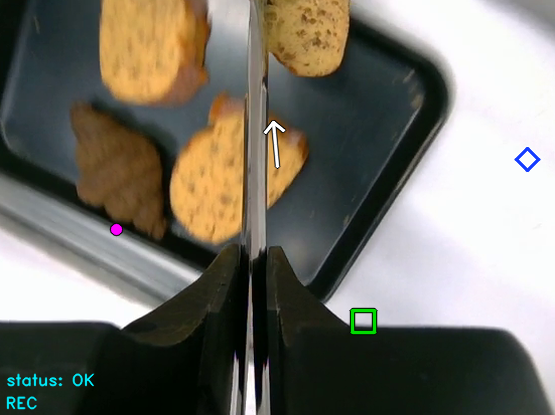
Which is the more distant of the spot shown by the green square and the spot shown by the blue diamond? the spot shown by the green square
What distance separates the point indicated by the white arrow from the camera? 0.309 m
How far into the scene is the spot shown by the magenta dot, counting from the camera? 0.340 m
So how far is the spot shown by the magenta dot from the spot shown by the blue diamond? 0.346 m
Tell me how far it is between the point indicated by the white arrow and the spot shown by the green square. 0.207 m
